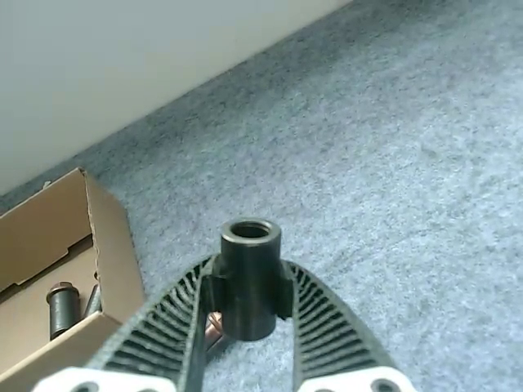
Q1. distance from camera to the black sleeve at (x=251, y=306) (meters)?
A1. 0.107 meters

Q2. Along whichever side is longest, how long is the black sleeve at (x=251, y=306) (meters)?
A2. 0.037 meters

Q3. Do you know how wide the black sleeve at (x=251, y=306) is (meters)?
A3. 0.023 meters

